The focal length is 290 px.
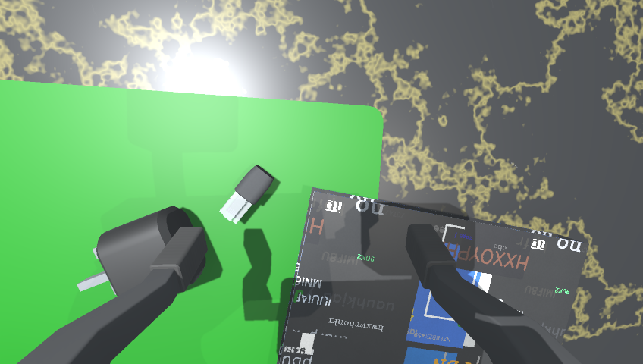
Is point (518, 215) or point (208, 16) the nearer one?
point (208, 16)

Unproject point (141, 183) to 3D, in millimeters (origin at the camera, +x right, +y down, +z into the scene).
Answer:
(-103, 1, 166)

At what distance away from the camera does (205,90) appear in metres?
0.166

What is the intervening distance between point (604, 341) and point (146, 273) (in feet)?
0.985

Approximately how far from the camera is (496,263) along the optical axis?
6.66 inches

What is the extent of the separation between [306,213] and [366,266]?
0.046 metres

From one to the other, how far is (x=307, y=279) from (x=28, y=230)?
0.158 meters

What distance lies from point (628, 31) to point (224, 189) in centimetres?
27.3

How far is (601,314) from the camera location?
20.4 centimetres

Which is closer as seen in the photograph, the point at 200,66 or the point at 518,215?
the point at 200,66

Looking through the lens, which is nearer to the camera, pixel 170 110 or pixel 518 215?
pixel 170 110

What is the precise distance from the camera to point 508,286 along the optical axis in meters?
0.171

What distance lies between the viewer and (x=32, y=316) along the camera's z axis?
0.549ft

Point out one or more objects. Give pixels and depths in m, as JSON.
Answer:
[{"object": "plug", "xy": [247, 193], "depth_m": 0.158}, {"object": "charger", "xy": [136, 249], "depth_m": 0.137}]

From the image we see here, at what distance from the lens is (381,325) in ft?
0.545

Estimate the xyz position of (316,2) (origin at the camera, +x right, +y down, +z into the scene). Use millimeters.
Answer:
(-3, -103, 167)

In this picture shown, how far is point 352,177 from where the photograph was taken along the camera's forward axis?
0.177 meters

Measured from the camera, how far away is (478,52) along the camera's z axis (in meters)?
0.179
